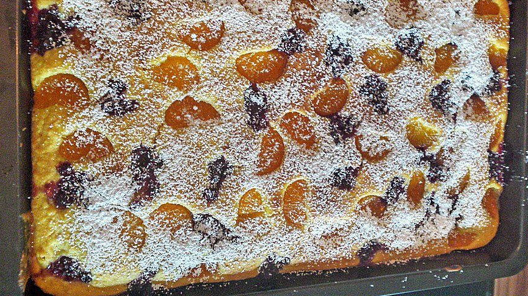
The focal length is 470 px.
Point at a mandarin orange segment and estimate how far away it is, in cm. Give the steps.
Location: (61, 92)
Edge pixels: (33, 94), (88, 90)
Span in the image = sqrt((88 - 33)^2 + (94 - 90)^2) = 55 px
True span ≈ 3.9 cm
Distance from the camera = focal length * true span / span in the image = 470 * 3.9 / 55 = 33.3 cm
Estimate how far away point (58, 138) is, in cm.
33.3
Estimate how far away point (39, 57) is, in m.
0.330
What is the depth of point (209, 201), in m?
0.352
